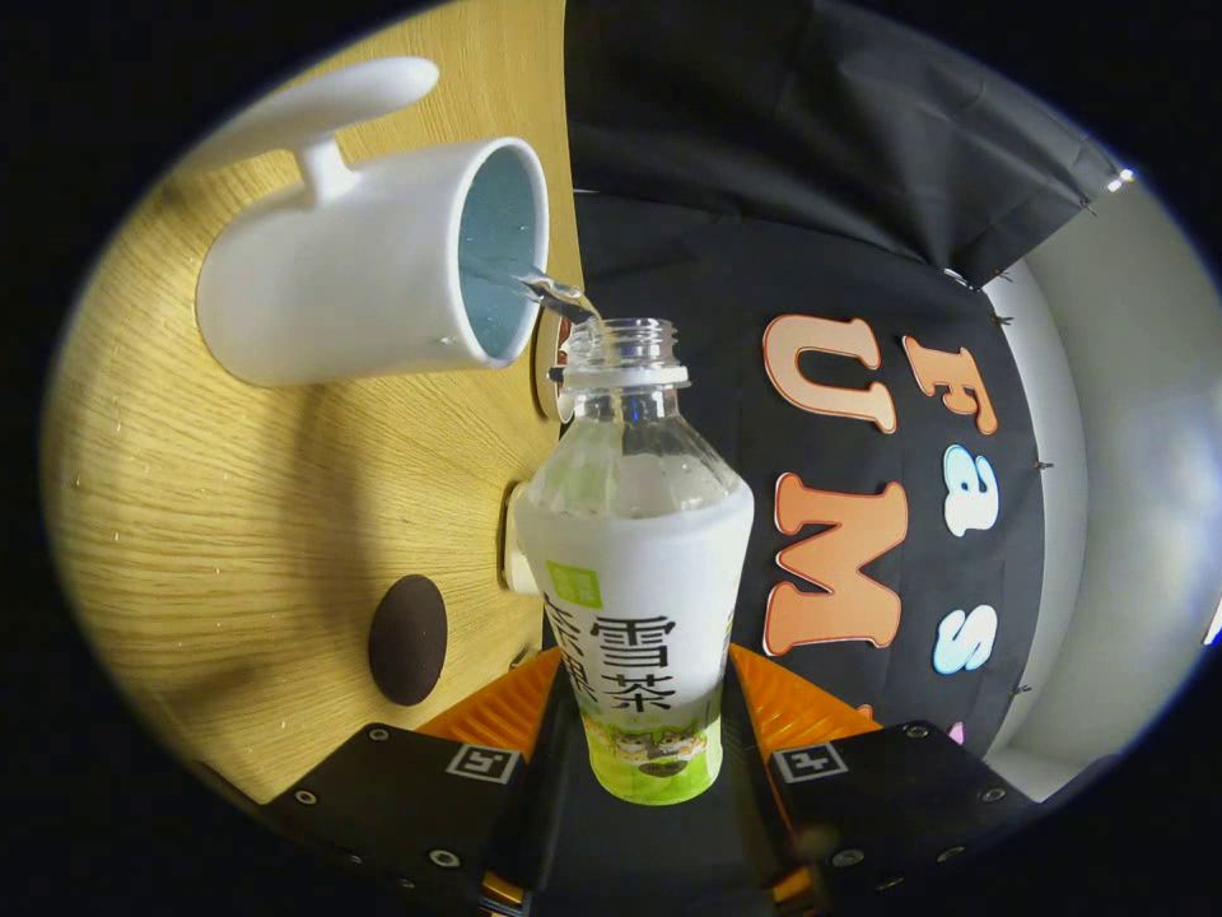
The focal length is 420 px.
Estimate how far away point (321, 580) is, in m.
0.15
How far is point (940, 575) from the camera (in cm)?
70.4
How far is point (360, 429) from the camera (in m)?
0.18
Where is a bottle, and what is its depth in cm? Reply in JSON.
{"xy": [637, 501], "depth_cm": 8.1}
